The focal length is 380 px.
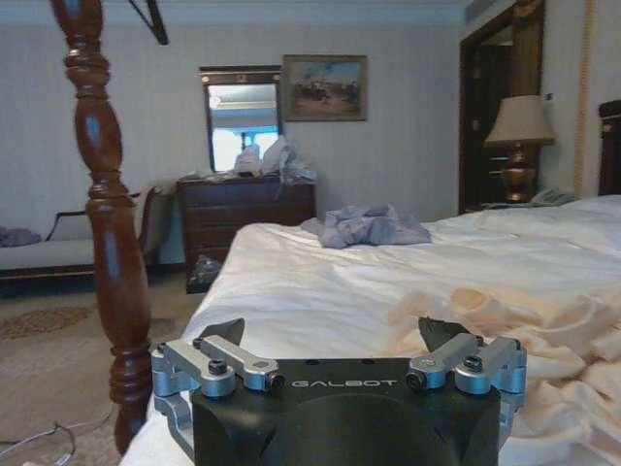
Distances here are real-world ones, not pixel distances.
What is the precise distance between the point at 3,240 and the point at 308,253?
3.294 metres

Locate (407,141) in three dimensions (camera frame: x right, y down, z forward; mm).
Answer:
(962, -987, 3887)

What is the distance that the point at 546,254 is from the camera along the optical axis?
102.3cm

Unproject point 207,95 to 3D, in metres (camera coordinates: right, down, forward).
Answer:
(-0.976, -1.322, 3.531)

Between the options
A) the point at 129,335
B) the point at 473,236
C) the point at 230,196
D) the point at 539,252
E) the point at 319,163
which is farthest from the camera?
the point at 319,163

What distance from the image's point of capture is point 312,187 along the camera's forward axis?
10.911 feet

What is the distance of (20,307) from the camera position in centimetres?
282.8

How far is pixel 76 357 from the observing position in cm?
195.9

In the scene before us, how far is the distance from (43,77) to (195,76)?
1.323 meters

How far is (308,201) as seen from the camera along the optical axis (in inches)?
131.48

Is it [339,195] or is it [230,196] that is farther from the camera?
[339,195]

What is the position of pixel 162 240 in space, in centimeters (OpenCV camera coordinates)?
(-136.2, 1.9, 346.5)

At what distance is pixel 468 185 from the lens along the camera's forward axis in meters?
3.879

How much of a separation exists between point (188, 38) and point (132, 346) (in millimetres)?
3488

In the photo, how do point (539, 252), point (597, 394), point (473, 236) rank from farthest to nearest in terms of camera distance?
point (473, 236)
point (539, 252)
point (597, 394)

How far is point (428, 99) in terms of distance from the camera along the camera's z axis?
385.1 centimetres

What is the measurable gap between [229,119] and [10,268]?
214.6 centimetres

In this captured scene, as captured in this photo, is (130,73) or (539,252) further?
(130,73)

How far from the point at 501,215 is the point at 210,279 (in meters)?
2.241

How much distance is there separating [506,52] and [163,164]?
3387 millimetres

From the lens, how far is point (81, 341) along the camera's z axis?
7.116 ft

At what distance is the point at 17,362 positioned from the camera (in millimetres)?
1935

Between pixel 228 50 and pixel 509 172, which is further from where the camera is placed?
pixel 228 50
